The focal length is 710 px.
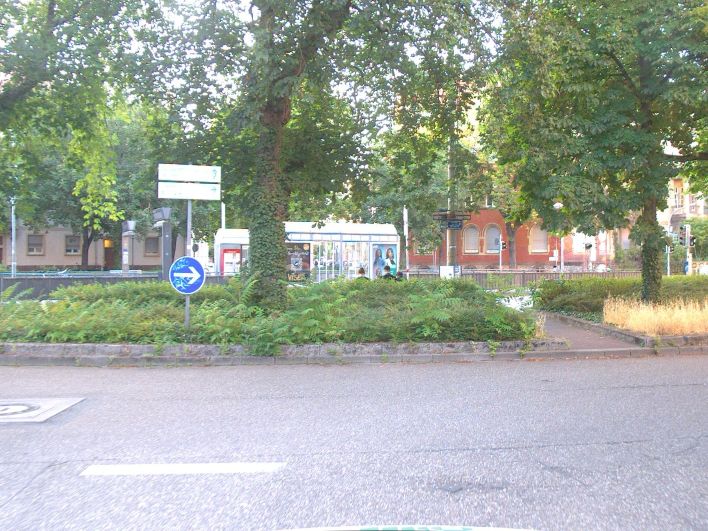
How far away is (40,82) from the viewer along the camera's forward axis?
14.8 m

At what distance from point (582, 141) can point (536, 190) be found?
129 cm

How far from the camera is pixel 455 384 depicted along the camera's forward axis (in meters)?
8.94

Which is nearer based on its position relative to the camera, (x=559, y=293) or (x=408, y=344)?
(x=408, y=344)

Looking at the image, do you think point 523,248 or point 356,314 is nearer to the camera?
point 356,314

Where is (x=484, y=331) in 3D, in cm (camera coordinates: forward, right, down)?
(1208, 222, 106)

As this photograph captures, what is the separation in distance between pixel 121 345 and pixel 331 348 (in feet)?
10.9

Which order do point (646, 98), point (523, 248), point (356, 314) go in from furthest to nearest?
point (523, 248) > point (646, 98) > point (356, 314)

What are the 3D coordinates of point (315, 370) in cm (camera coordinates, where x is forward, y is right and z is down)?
(1043, -56, 146)

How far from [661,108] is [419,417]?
11879 mm

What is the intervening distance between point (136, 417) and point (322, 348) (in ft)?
15.2

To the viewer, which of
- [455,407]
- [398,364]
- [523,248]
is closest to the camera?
[455,407]

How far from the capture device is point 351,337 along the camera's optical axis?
11817mm

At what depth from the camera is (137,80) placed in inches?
489

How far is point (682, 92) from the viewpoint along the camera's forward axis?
12.9 meters

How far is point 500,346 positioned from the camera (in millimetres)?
11813

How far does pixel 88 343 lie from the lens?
38.5 feet

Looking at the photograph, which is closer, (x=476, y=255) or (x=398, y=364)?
(x=398, y=364)

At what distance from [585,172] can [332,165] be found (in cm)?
520

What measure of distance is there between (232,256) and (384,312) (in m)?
25.6

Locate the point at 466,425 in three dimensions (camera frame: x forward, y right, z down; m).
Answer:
(6.69, 1.06, 1.43)

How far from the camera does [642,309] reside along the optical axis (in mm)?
13796

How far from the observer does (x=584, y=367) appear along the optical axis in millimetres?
10417
